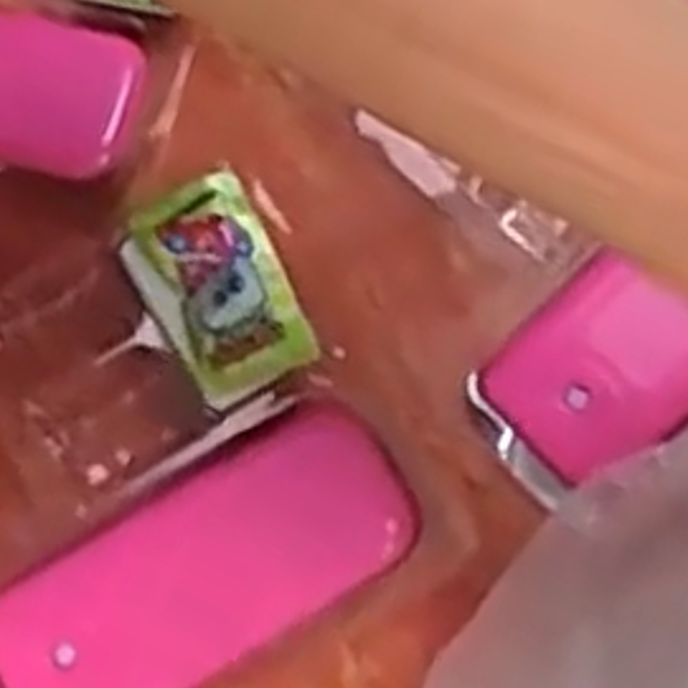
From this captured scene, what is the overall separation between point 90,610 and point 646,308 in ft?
0.52

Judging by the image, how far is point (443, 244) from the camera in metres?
0.46

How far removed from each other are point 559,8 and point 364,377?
17.8 cm

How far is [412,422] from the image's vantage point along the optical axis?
45.4cm

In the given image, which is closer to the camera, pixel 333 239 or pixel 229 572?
pixel 229 572

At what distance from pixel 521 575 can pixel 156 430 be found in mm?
99

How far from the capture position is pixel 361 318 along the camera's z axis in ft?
1.52

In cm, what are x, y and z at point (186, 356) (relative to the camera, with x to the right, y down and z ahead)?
(-4.0, 0.3, 43.7)

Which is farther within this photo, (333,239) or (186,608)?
(333,239)

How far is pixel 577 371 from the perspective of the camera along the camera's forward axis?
0.44 meters

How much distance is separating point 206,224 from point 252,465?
0.203ft

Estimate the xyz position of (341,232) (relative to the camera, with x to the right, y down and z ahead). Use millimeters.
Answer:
(-1, -30, 469)

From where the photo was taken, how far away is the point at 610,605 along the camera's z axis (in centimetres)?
40.3

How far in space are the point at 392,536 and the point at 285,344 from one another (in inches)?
2.15

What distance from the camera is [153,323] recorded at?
0.44m

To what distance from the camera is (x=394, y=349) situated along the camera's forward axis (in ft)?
1.51

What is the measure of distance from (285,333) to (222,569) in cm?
6.0

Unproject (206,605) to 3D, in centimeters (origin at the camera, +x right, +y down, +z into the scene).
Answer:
(-3.3, 6.3, 42.4)

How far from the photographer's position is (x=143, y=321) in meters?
0.44

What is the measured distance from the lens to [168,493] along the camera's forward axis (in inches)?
16.90
